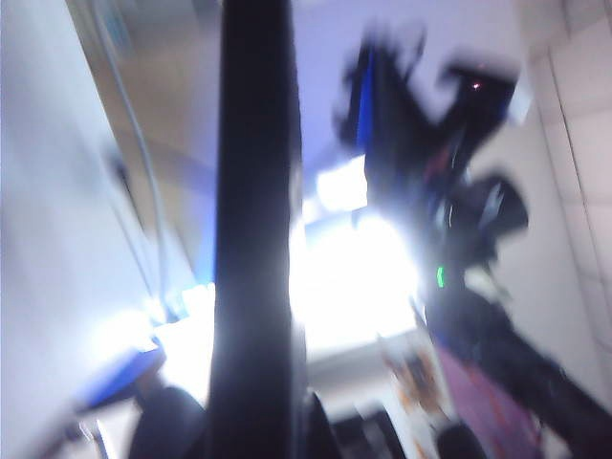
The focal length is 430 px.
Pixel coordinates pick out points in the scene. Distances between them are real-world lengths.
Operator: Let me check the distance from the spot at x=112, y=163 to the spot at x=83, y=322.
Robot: 219 millimeters
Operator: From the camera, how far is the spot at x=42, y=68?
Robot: 299 millimeters
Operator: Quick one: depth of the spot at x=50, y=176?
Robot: 268 millimeters
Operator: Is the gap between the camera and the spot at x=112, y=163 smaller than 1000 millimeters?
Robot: Yep
